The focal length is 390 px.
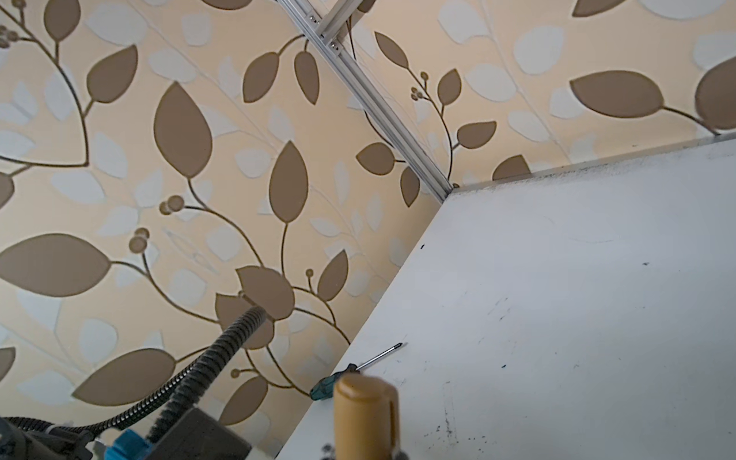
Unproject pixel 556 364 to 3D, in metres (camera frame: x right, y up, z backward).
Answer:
(0.208, -0.141, -0.423)

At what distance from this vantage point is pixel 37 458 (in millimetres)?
145

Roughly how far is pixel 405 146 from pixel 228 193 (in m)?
0.405

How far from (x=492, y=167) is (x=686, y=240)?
417 mm

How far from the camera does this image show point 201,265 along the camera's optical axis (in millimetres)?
705

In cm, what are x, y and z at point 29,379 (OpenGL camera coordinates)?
(-52.9, -21.9, -57.9)

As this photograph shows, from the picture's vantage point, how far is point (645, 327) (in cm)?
38.4

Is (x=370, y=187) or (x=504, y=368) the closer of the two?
(x=504, y=368)

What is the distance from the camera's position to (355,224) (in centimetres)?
86.1

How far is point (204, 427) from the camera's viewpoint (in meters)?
0.123

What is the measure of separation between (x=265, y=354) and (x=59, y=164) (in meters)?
0.460

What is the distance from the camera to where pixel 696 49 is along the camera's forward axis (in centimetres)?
46.1

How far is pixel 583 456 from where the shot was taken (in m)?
0.342

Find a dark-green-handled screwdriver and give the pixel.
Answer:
(336, 382)

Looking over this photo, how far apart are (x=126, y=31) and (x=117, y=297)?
422 mm

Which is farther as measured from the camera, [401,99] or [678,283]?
[401,99]

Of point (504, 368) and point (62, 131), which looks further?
point (62, 131)

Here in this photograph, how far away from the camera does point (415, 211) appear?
0.941 m
